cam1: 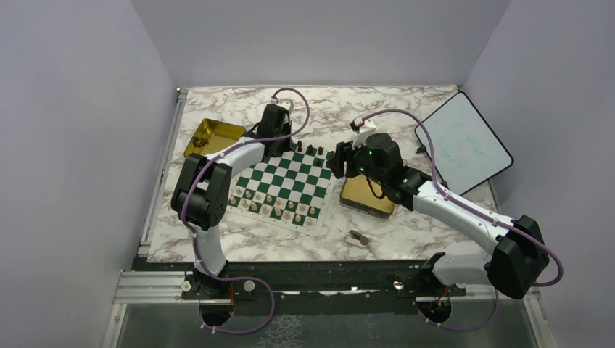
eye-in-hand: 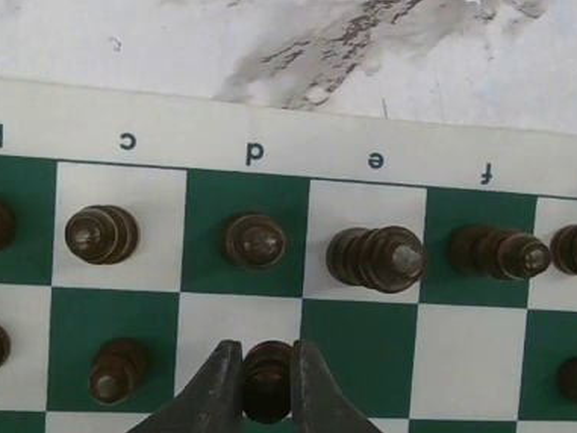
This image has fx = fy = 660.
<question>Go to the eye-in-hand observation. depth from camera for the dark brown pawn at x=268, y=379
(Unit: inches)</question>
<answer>~5.2 inches.</answer>
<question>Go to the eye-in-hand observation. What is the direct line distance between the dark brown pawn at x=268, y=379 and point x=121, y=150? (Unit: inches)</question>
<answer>~3.7 inches.</answer>
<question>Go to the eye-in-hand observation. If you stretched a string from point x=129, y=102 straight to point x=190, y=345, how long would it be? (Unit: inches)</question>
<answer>~2.9 inches.</answer>
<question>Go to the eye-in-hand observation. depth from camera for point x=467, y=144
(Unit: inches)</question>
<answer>~8.2 inches.</answer>
